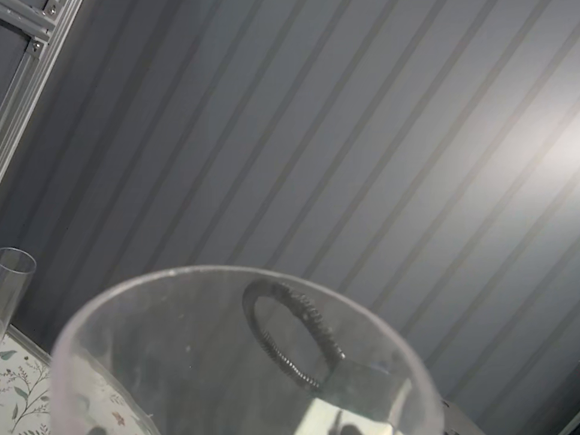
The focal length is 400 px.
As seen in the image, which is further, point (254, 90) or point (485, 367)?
point (485, 367)

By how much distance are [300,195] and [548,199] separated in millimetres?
346

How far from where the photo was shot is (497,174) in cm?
64.4

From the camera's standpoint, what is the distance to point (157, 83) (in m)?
0.642

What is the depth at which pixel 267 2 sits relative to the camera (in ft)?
2.047

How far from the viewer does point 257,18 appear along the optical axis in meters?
0.627

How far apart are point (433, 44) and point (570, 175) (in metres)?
0.256

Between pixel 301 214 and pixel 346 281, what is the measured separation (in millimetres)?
122

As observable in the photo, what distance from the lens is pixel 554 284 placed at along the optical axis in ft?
2.173

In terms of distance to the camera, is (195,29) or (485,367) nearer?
(195,29)

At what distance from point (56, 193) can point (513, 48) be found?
2.453ft

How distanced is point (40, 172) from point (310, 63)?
501 mm

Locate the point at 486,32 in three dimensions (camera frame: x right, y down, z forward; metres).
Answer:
(0.264, -0.242, 0.623)

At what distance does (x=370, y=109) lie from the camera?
0.638 metres

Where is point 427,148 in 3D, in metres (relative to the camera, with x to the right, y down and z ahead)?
(0.195, -0.094, 0.642)

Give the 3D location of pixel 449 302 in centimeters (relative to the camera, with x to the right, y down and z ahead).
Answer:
(23.4, 12.2, 66.9)

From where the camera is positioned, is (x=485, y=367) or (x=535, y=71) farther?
(x=485, y=367)

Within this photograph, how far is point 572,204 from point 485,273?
0.143 m

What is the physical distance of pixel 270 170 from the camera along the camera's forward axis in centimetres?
65.2

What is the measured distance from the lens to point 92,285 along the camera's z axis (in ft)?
2.248

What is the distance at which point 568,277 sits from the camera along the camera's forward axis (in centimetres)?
66.0
